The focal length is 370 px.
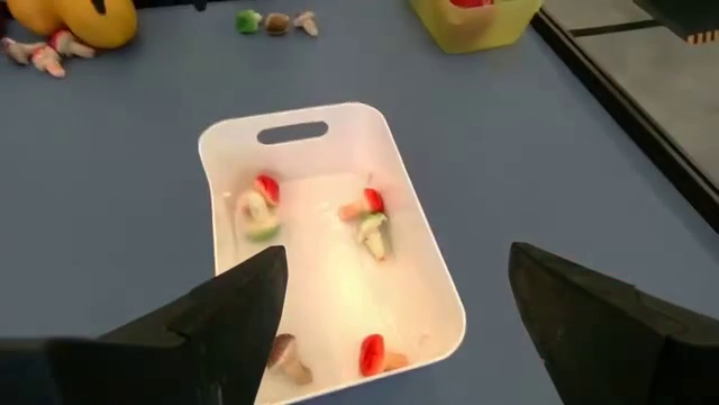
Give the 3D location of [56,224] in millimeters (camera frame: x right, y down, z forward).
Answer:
(-257, 19, 305)

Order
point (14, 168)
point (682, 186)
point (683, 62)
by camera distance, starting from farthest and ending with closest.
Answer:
point (683, 62)
point (682, 186)
point (14, 168)

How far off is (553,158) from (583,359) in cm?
35.3

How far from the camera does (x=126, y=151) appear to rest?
351mm

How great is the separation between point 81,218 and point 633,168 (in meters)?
0.535

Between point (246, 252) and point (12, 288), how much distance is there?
17.5 centimetres

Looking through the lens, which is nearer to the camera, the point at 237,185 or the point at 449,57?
the point at 237,185

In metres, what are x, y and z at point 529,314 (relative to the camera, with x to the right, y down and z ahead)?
(0.044, 0.029, 0.094)

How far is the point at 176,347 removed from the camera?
5.4 centimetres

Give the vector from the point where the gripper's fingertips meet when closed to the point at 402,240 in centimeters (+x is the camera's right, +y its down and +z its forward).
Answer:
(2.2, 1.0, 16.5)

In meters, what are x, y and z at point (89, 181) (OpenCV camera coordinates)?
(-0.247, -0.019, 0.329)

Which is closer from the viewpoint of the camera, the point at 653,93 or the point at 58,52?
the point at 58,52

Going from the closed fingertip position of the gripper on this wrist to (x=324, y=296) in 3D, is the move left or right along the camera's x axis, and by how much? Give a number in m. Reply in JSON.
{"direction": "left", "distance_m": 0.038}

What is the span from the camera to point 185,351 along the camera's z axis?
2.20 inches

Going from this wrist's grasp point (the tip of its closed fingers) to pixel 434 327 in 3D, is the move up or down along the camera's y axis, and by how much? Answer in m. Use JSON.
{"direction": "down", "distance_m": 0.066}

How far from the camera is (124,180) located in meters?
0.333

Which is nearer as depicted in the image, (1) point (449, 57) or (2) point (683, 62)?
(1) point (449, 57)

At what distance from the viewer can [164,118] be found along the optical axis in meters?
0.377

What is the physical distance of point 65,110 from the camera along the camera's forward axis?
1.230 ft

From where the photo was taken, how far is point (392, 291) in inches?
11.22

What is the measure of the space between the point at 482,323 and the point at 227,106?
329 mm

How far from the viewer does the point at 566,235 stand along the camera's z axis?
1.080 ft

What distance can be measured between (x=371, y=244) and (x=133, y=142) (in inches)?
10.22

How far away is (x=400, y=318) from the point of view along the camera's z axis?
0.274 m

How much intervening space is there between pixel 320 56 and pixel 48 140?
29.9 centimetres

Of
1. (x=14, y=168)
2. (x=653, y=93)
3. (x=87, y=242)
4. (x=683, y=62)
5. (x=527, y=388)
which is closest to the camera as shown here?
(x=527, y=388)

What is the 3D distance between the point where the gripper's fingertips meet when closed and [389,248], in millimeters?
188
